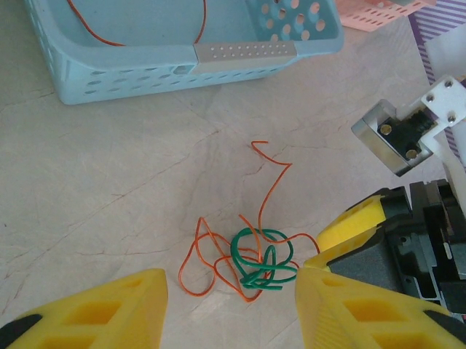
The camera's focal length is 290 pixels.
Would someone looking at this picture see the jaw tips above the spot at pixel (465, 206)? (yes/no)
No
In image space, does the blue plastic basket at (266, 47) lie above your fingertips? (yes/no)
Yes
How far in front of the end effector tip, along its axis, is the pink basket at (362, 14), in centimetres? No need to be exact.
34 centimetres
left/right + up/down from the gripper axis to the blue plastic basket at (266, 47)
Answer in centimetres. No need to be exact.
Right: 2 centimetres and up: 7 centimetres
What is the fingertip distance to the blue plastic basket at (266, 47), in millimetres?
142 millimetres
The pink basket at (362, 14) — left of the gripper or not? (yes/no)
No
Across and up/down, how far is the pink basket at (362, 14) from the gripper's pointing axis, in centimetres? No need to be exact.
Right: 17 centimetres and up: 10 centimetres
